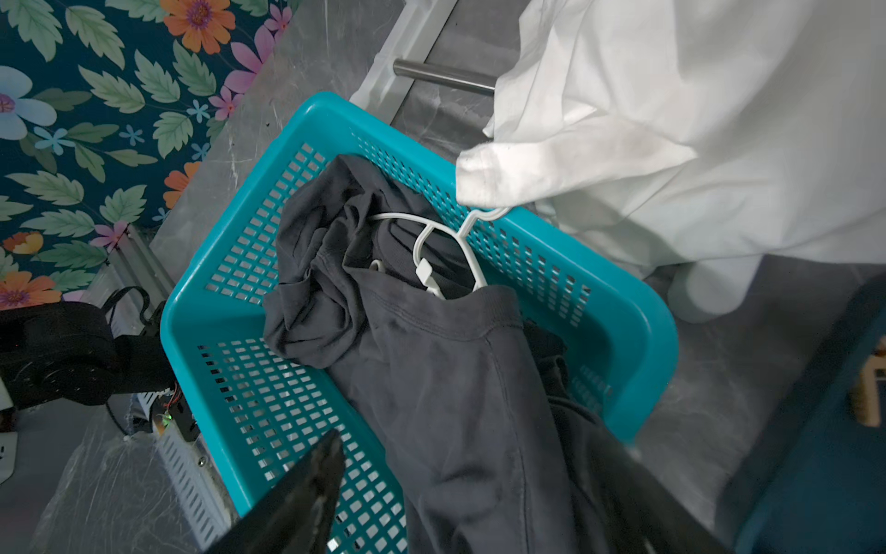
Lateral offset direction of the dark garment near <431, 374> relative to the TCP: left or right? -> left
How far from the camera would you say the dark garment near <431, 374> is? [cm] Round it. -> 18 cm
